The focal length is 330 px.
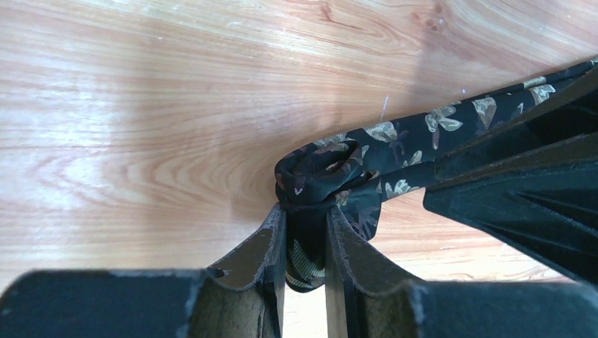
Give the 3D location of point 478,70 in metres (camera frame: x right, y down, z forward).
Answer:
(0.126, -0.069, 0.222)

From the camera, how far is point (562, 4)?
0.244 metres

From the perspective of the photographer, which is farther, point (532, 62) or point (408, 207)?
point (532, 62)

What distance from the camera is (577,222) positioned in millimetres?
115

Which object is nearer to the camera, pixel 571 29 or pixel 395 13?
pixel 395 13

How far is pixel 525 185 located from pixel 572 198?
16mm

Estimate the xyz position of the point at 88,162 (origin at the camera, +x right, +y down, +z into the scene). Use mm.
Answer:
(-87, -3, 138)

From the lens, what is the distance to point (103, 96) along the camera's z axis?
13.5 cm

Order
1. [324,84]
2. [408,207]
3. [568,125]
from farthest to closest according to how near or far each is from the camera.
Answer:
1. [408,207]
2. [324,84]
3. [568,125]

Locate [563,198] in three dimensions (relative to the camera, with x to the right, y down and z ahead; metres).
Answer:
(0.097, 0.011, 0.115)

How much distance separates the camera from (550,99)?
0.133m

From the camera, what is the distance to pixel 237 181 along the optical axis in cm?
16.8

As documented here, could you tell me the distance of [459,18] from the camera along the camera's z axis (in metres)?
0.204

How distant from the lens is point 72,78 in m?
0.129

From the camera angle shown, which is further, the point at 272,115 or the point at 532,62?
the point at 532,62

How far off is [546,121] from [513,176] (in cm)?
3.4

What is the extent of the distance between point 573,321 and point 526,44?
275 mm

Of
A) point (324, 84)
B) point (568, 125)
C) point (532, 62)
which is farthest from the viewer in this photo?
point (532, 62)

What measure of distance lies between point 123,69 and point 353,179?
108 mm

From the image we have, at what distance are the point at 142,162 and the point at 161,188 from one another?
0.048 ft

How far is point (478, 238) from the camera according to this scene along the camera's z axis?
0.271 m

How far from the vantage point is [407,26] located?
0.619 ft

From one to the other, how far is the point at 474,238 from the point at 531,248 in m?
0.149
